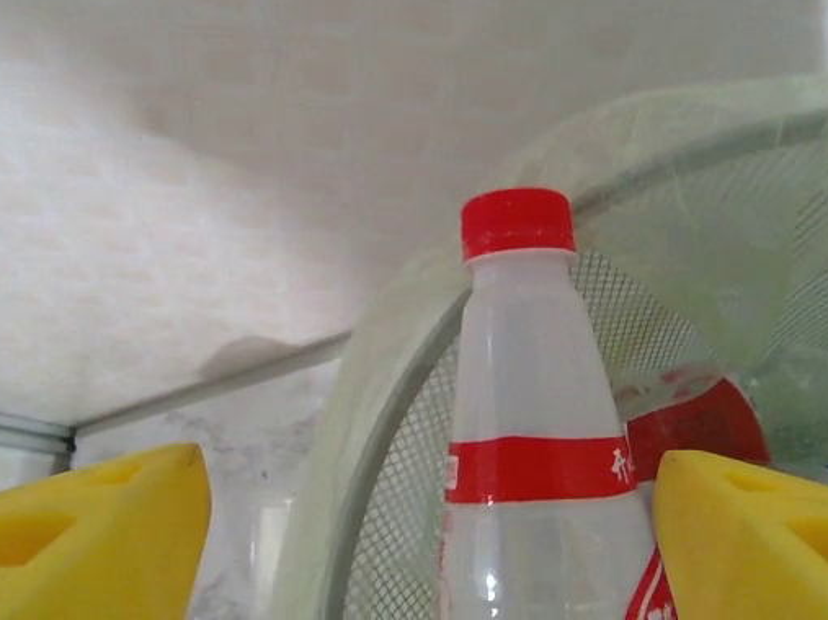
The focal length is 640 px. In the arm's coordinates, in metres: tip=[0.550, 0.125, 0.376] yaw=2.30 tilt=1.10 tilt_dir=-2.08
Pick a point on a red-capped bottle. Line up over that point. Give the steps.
Red-capped bottle: pixel (536, 441)
Going straight down, the gripper lands at: (587, 530)
Gap right in the image ≈ -0.007 m
Gap up in the image ≈ 0.018 m
Image right, in the arm's axes = (cos(yaw), sin(yaw)) = (cos(2.30), sin(2.30)) = (-0.666, 0.746)
Image up, in the arm's axes = (-sin(yaw), cos(yaw)) = (-0.746, -0.666)
Move = gap right × image right + gap up × image up = -0.007 × (-0.666, 0.746) + 0.018 × (-0.746, -0.666) = (-0.009, -0.017) m
Target = tip + move = (0.550, 0.125) + (-0.009, -0.017) = (0.541, 0.108) m
Length of the move = √((-0.009)² + (-0.017)²) = 0.019 m
Lined up to begin with (within 0.02 m)? 0.019 < 0.02, so yes
